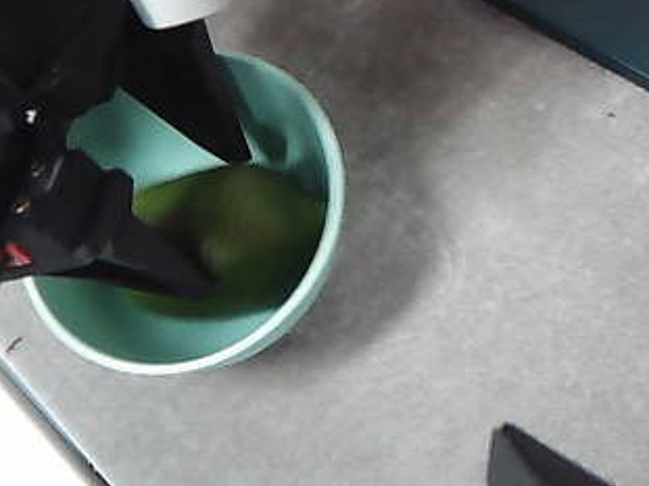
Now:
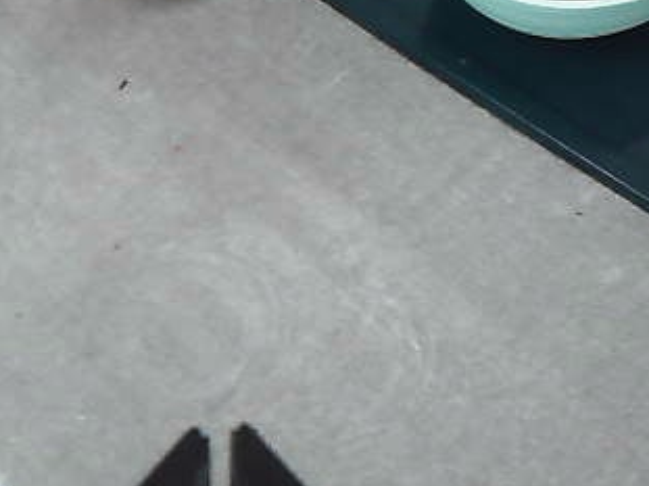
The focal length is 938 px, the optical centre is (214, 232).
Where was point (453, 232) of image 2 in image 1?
[483, 141]
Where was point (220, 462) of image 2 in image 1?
[254, 374]
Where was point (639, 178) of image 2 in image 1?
out of view
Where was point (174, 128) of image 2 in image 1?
hidden
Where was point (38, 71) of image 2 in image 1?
hidden
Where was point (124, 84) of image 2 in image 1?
hidden
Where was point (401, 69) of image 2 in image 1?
out of view
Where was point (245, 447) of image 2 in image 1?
on the gripper
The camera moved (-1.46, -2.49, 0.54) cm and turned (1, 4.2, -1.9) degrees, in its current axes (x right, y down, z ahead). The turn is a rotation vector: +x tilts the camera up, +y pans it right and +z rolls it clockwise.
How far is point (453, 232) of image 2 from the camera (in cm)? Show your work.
Same point in image 1: (483, 141)
Lens distortion: small
With the camera's turn undone = (483, 141) rotated by (-1, -4.2, 1.9) degrees = (412, 167)
Disparity in y = 167 − 232 = -65 px
Pixels from centre = 167 − 232 = -65 px
Depth = (focal length × move down − pixels from centre × move ahead) ÷ disparity = (938 × (-2.49) − (-65) × 0.54) ÷ (-65) = (-2335.62 − (-35.1)) ÷ (-65) = -2300.52 ÷ (-65) = 35.4 cm
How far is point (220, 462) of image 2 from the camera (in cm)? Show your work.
Same point in image 1: (254, 374)
Lens distortion: small
With the camera's turn undone = (254, 374) rotated by (-1, -4.2, 1.9) degrees = (180, 391)
Disparity in y = 391 − 462 = -71 px
Pixels from centre = 391 − 232 = 159 px
Depth = (focal length × move down − pixels from centre × move ahead) ÷ disparity = (938 × (-2.49) − 159 × 0.54) ÷ (-71) = (-2335.62 − 85.86) ÷ (-71) = -2421.48 ÷ (-71) = 34.1 cm
